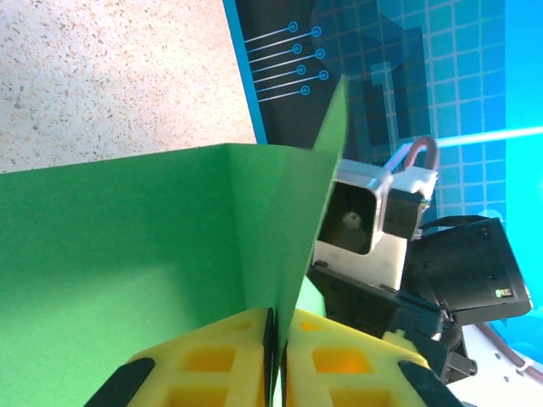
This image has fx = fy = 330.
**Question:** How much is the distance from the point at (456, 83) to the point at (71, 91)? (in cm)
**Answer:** 54.8 cm

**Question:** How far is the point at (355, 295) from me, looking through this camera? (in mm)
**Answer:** 174 mm

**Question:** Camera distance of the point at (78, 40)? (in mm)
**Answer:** 285 mm

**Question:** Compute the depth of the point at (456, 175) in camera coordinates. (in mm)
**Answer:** 584 mm

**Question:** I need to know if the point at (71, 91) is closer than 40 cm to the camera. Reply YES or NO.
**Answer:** YES

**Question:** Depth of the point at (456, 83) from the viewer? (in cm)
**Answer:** 53.6 cm

